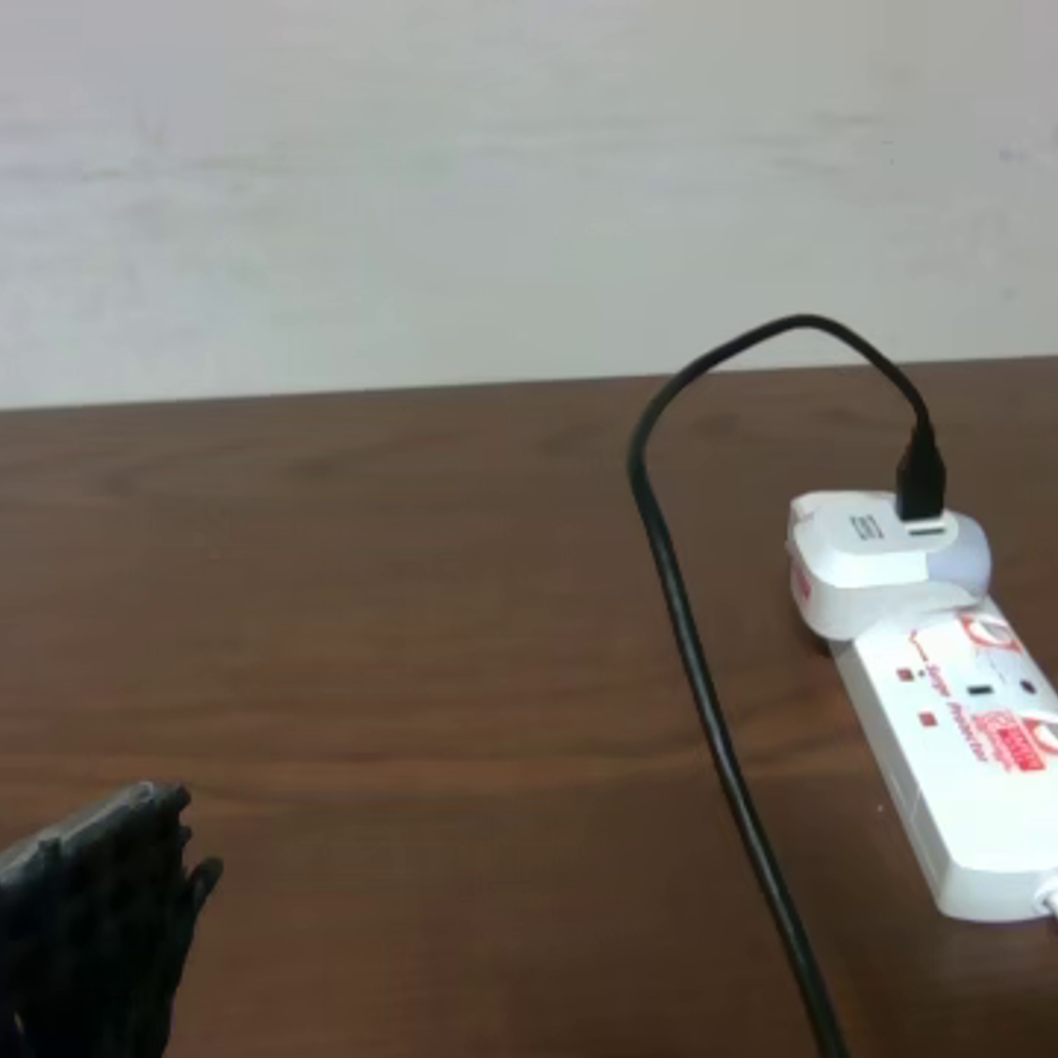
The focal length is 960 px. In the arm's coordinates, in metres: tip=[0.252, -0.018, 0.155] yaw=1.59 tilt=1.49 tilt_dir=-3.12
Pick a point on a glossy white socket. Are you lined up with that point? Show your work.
Glossy white socket: pixel (971, 733)
Spot straight below the gripper: below the image
Offset right in the image ≈ 0.099 m
Offset up in the image ≈ 0.165 m
Image right, in the arm's axes = (cos(yaw), sin(yaw)) = (cos(1.59), sin(1.59)) = (-0.019, 1.000)
Image up, in the arm's axes = (-sin(yaw), cos(yaw)) = (-1.000, -0.019)
Move = offset right × image right + offset up × image up = 0.099 × (-0.019, 1.000) + 0.165 × (-1.000, -0.019) = (-0.167, 0.096) m
Goal = tip + move = (0.252, -0.018) + (-0.167, 0.096) = (0.085, 0.078) m
Length of the move = √((-0.167)² + 0.096²) = 0.193 m
Lined up (within 0.02 m)? 0.193 ≥ 0.02, so no
